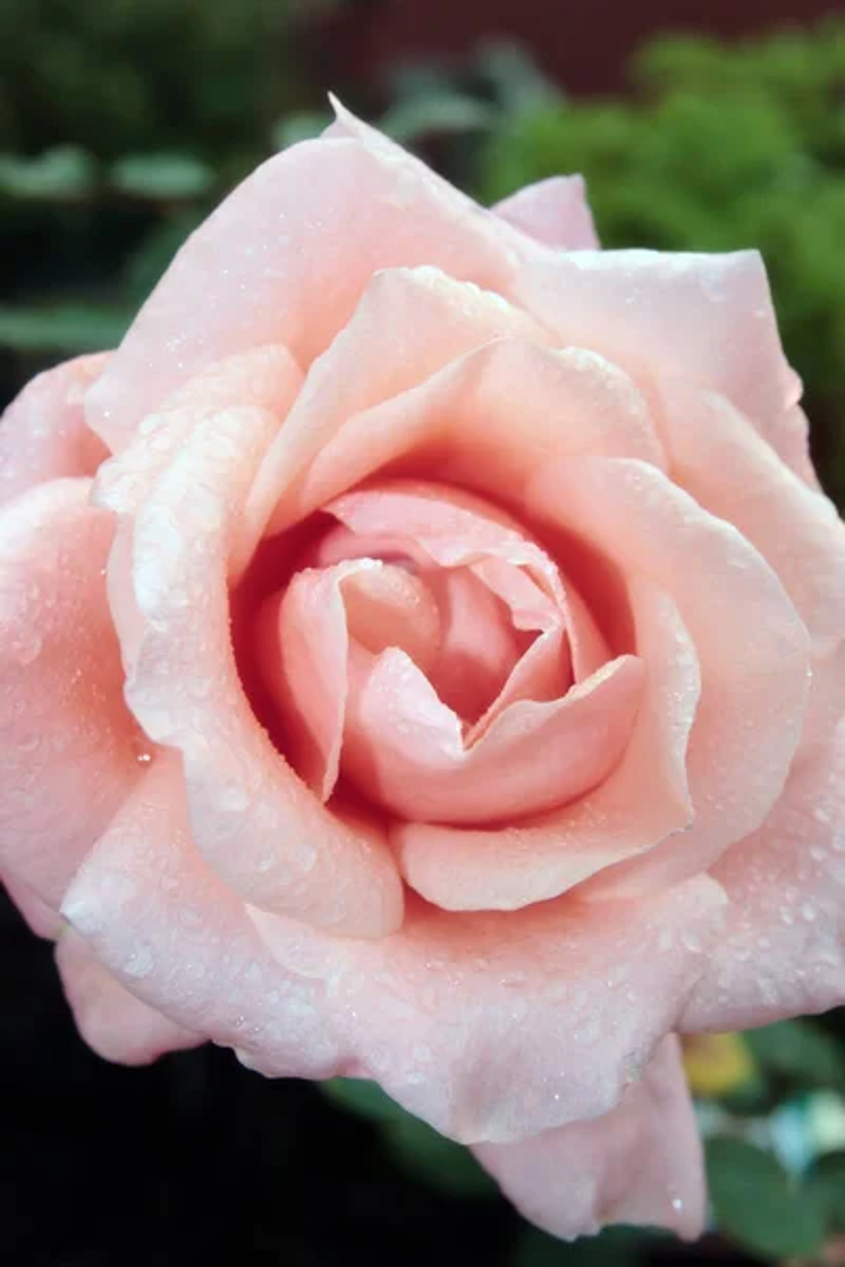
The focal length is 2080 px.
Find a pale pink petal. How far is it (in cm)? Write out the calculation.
Location: (406, 987)
Endpoints: (64, 911), (666, 1031)
Span in pixels = √((666 - 64)² + (1031 - 911)²) = 614 px
Physical span ≈ 5.9 cm
Depth = focal length · physical span / span in pixels = 2080 · 5.9 / 614 = 20.0 cm
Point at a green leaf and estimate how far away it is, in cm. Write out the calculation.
Location: (761, 1202)
Endpoints: (706, 1145), (812, 1253)
Span in pixels = √((812 - 706)² + (1253 - 1145)²) = 151 px
Physical span ≈ 2.3 cm
Depth = focal length · physical span / span in pixels = 2080 · 2.3 / 151 = 31.7 cm
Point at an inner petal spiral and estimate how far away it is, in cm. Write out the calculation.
Location: (440, 662)
Endpoints: (296, 573), (609, 767)
Span in pixels = √((609 - 296)² + (767 - 573)²) = 368 px
Physical span ≈ 3.7 cm
Depth = focal length · physical span / span in pixels = 2080 · 3.7 / 368 = 20.9 cm
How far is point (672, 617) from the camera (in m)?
0.207
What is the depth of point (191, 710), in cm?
19.0
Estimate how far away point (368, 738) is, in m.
0.207
